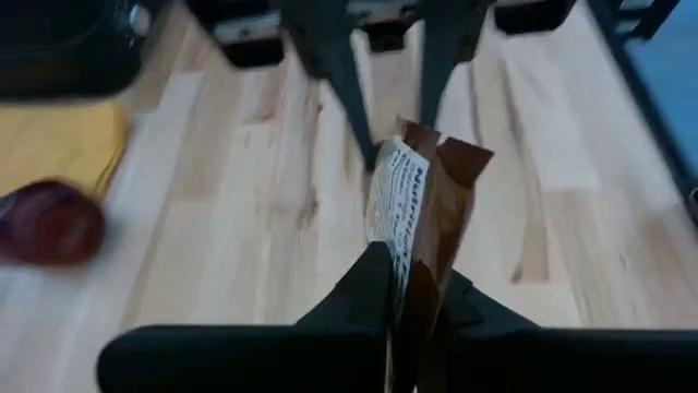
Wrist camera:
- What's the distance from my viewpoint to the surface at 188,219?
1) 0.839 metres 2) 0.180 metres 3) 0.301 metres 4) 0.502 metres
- 3
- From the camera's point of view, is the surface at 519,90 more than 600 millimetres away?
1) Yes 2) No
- 2
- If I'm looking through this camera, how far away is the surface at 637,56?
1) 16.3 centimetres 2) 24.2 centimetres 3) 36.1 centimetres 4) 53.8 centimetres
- 3
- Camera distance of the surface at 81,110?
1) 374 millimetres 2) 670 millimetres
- 1
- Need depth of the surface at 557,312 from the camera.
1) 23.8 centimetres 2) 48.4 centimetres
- 1
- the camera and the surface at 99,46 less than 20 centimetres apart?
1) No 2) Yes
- 1
